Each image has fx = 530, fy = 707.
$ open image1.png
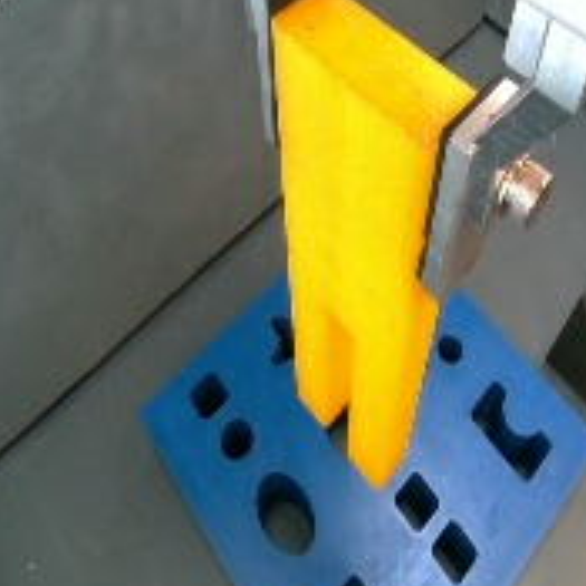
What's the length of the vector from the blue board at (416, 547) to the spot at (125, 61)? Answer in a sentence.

The distance of the blue board at (416, 547) from the spot at (125, 61) is about 34.3 cm.

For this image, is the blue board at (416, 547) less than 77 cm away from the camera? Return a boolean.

True

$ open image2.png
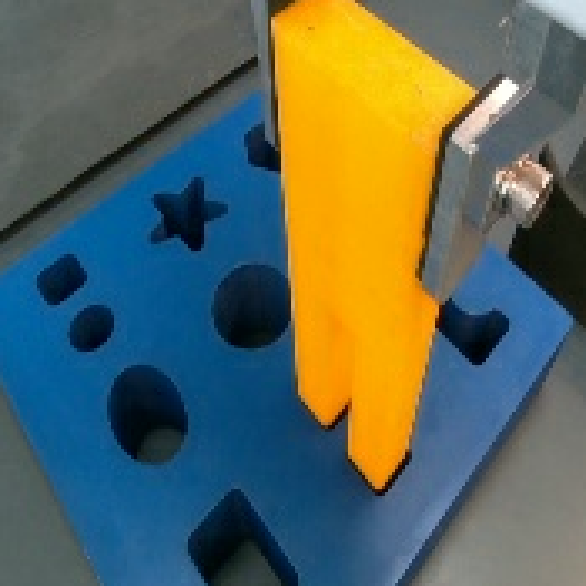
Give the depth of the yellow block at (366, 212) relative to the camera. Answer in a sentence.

Measured from the camera, the yellow block at (366, 212) is 13.6 cm away.

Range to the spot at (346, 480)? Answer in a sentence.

Looking through the camera, the spot at (346, 480) is about 22.7 cm away.

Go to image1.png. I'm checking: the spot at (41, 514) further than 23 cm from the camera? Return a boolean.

True

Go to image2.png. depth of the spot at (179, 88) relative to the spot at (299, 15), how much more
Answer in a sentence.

The front-to-back separation from the spot at (299, 15) back to the spot at (179, 88) is 28.4 cm.

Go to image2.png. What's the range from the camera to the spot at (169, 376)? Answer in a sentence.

Relative to the camera, the spot at (169, 376) sits at a depth of 25.5 cm.

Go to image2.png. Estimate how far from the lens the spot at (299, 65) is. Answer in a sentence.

The camera is separated from the spot at (299, 65) by 13.1 cm.

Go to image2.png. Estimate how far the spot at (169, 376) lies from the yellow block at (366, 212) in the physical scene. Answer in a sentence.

Taking depth into account, the yellow block at (366, 212) and the spot at (169, 376) are 15.0 cm apart.

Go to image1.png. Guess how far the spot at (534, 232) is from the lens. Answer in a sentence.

The distance from the camera to the spot at (534, 232) is 47.3 cm.

